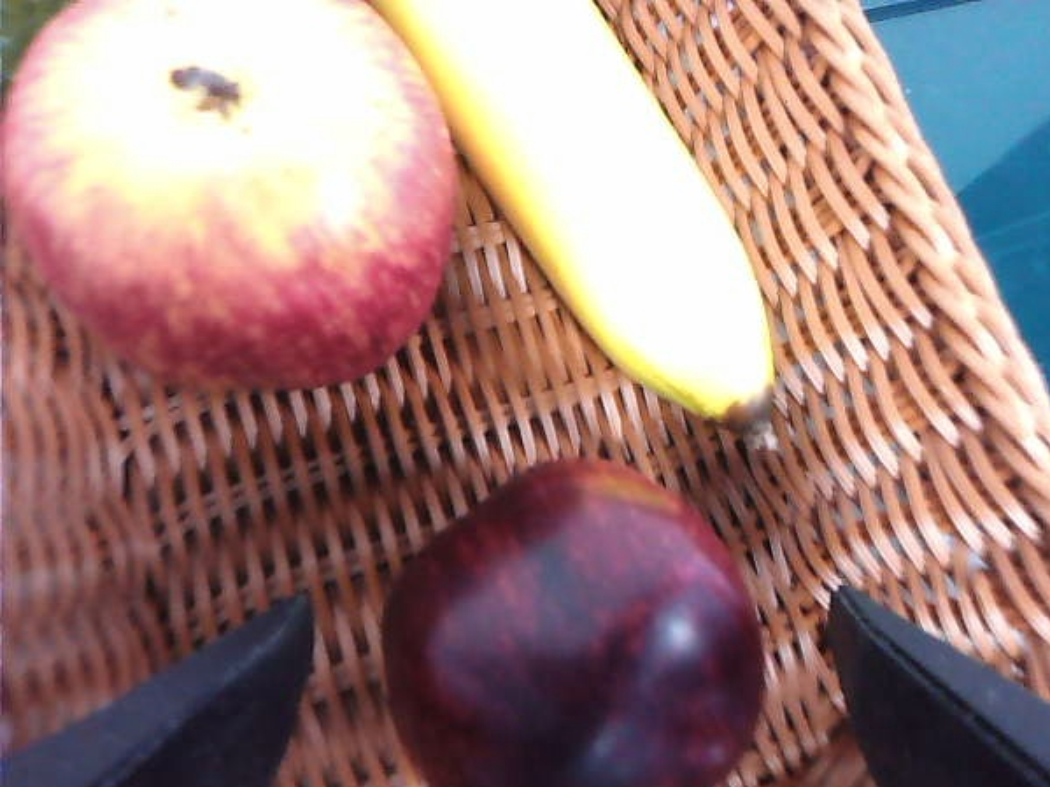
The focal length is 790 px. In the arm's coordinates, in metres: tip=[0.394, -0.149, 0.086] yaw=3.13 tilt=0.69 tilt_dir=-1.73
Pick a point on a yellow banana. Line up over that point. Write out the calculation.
Yellow banana: at (588, 211)
Where the gripper would land: (580, 613)
Offset right in the picture ≈ 0.002 m
Offset up in the picture ≈ 0.075 m
Picture right, in the arm's axes = (cos(yaw), sin(yaw)) = (cos(3.13), sin(3.13)) = (-1.000, 0.012)
Picture up, in the arm's axes = (-sin(yaw), cos(yaw)) = (-0.012, -1.000)
Move = offset right · picture right + offset up · picture up = 0.002 · (-1.000, 0.012) + 0.075 · (-0.012, -1.000) = (-0.003, -0.075) m
Goal = tip + move = (0.394, -0.149) + (-0.003, -0.075) = (0.391, -0.224) m
Distance to move = √((-0.003)² + (-0.075)²) = 0.075 m
Lined up to begin with (within 0.02 m)? 0.075 ≥ 0.02, so no
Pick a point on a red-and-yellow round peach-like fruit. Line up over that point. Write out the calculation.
Red-and-yellow round peach-like fruit: at (225, 184)
Where the gripper would land: (580, 613)
Offset right in the picture ≈ -0.054 m
Offset up in the picture ≈ 0.056 m
Picture right, in the arm's axes = (cos(yaw), sin(yaw)) = (cos(3.13), sin(3.13)) = (-1.000, 0.012)
Picture up, in the arm's axes = (-sin(yaw), cos(yaw)) = (-0.012, -1.000)
Move = offset right · picture right + offset up · picture up = -0.054 · (-1.000, 0.012) + 0.056 · (-0.012, -1.000) = (0.053, -0.057) m
Goal = tip + move = (0.394, -0.149) + (0.053, -0.057) = (0.447, -0.206) m
Distance to move = √(0.053² + (-0.057)²) = 0.078 m
Lined up to begin with (within 0.02 m)? 0.078 ≥ 0.02, so no
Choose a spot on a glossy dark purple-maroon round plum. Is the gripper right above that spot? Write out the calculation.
Glossy dark purple-maroon round plum: at (574, 651)
Where the gripper would land: (580, 613)
Offset right in the picture ≈ -0.003 m
Offset up in the picture ≈ -0.006 m
Picture right, in the arm's axes = (cos(yaw), sin(yaw)) = (cos(3.13), sin(3.13)) = (-1.000, 0.012)
Picture up, in the arm's axes = (-sin(yaw), cos(yaw)) = (-0.012, -1.000)
Move = offset right · picture right + offset up · picture up = -0.003 · (-1.000, 0.012) + (-0.006) · (-0.012, -1.000) = (0.003, 0.006) m
Goal = tip + move = (0.394, -0.149) + (0.003, 0.006) = (0.397, -0.143) m
Distance to move = √(0.003² + 0.006²) = 0.007 m
Lined up (within 0.02 m)? 0.007 < 0.02, so yes
